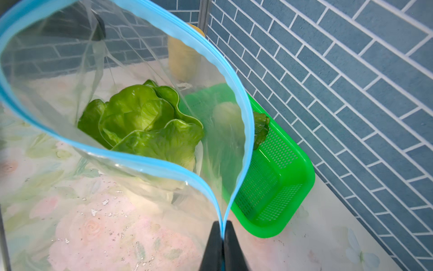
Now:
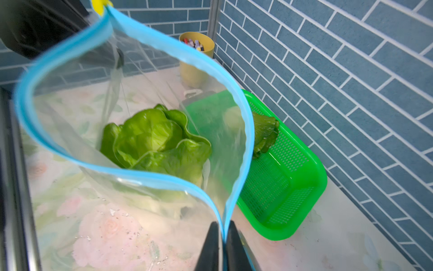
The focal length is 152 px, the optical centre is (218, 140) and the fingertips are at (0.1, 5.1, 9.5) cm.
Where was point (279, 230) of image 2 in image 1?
[268, 227]
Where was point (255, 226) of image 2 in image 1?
[244, 224]
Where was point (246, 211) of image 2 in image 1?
[235, 208]
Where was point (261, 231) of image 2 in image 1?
[250, 229]
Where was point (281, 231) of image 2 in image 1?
[269, 228]
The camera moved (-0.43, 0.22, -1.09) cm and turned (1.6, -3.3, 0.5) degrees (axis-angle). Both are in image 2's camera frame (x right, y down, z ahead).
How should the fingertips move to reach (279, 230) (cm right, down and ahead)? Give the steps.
Match in image 1: (268, 227)
Lens distortion: small
With the camera's turn undone = (268, 227) rotated by (-1.6, 3.3, -0.5) degrees = (280, 234)
Parallax in y = 234 − 230 = 4 px, too small to triangulate
Estimated depth ≈ 30.5 cm
Right of the camera ≈ 12.3 cm
Down from the camera ≈ 16.8 cm
From the fingertips = (right, down, depth) − fingertips = (12.3, 16.8, 30.5) − (0.1, 5.1, 9.5) = (12.2, 11.7, 21.0) cm
Would the fingertips close on that exact spot? no
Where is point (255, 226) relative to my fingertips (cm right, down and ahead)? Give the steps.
Match in image 1: (244, 224)
Lens distortion: small
With the camera's turn undone = (244, 224) rotated by (-1.6, 3.3, -0.5) degrees = (254, 230)
Parallax in y = 230 − 226 = 4 px, too small to triangulate
Estimated depth ≈ 30.8 cm
Right of the camera ≈ 7.4 cm
Down from the camera ≈ 16.2 cm
From the fingertips = (right, down, depth) − fingertips = (7.4, 16.2, 30.8) − (0.1, 5.1, 9.5) = (7.3, 11.1, 21.3) cm
Would the fingertips close on that exact spot? no
